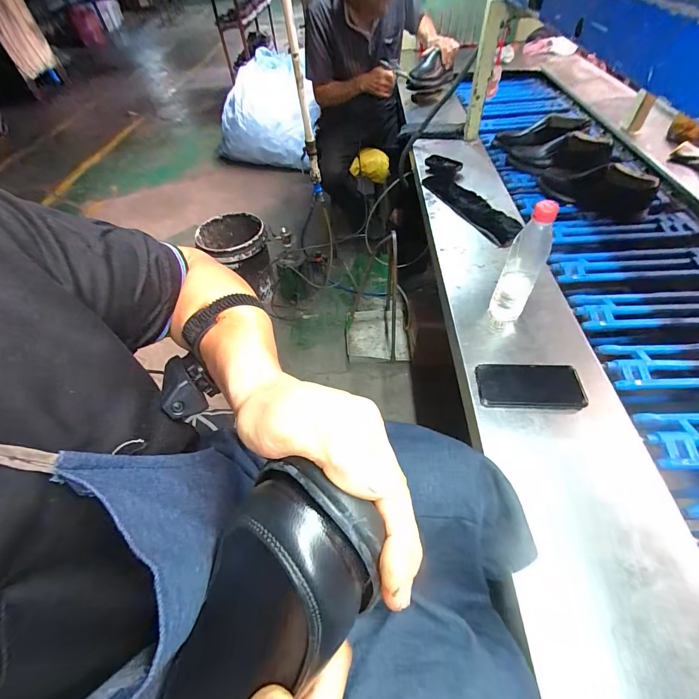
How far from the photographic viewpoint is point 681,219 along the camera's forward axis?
950mm

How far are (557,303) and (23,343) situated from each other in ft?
2.57

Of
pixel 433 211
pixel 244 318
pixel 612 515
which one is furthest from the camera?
pixel 433 211

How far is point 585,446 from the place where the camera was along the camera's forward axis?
52.0 cm

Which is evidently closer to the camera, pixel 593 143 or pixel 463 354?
pixel 463 354

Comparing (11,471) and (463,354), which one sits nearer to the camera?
(11,471)

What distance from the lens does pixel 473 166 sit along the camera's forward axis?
1184 mm

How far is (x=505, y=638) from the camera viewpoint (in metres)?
0.40

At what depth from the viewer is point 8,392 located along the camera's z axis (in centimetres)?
17.7

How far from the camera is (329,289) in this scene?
6.765ft

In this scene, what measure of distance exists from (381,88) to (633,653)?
2.01 meters

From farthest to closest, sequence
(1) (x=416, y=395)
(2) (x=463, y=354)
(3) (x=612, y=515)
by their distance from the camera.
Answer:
1. (1) (x=416, y=395)
2. (2) (x=463, y=354)
3. (3) (x=612, y=515)

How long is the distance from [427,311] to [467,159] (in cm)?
62.1

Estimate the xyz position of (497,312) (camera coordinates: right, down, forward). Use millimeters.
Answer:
(302, -75, 703)

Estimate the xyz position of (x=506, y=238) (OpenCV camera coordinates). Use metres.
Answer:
(0.393, -0.278, 0.864)

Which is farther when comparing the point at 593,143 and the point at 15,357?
the point at 593,143

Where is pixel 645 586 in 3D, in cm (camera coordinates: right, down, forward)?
(35.3, 28.3, 41.2)

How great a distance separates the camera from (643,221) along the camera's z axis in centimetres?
94.3

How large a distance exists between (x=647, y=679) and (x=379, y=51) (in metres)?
2.21

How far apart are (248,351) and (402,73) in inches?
72.17

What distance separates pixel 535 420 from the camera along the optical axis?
55.4 centimetres

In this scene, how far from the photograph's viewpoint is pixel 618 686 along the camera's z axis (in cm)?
36.5

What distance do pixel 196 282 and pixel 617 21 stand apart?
0.73 metres
